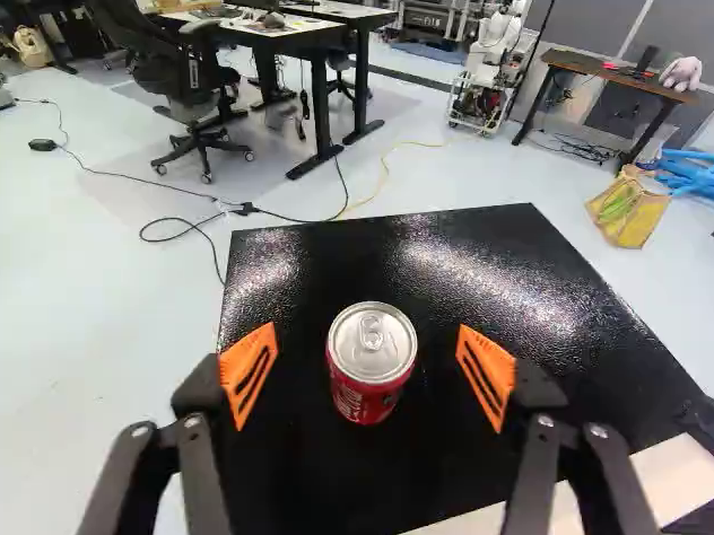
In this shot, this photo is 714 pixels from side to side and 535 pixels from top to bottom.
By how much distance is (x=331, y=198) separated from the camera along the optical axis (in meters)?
1.790

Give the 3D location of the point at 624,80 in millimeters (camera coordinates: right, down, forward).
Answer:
(1924, -1351, 1866)

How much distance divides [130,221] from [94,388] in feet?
3.175

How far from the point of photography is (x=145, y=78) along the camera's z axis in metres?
1.535

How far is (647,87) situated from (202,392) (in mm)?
3011

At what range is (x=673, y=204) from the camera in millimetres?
1961

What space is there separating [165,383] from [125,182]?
150.5cm

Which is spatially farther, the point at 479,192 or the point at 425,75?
the point at 425,75

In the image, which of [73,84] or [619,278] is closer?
[619,278]

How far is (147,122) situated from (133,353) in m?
2.291

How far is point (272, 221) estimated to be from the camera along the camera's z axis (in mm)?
1611

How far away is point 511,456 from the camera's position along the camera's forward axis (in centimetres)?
21.2

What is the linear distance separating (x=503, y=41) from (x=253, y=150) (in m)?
2.121

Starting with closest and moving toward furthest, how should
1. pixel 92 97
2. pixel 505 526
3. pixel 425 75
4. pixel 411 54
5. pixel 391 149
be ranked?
pixel 505 526
pixel 391 149
pixel 92 97
pixel 425 75
pixel 411 54

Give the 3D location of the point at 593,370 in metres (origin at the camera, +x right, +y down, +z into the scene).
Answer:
(0.241, 0.105, 0.259)

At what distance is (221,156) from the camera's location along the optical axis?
208.2 centimetres

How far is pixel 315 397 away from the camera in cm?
24.1

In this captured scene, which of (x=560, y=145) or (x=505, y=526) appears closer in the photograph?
(x=505, y=526)

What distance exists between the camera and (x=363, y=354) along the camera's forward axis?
0.158 metres

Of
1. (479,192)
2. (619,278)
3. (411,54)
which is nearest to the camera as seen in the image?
(619,278)

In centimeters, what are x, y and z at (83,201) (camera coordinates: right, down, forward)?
(-164.2, -39.6, 165.5)

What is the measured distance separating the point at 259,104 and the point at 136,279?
88.15 inches

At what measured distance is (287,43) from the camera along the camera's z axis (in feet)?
4.434
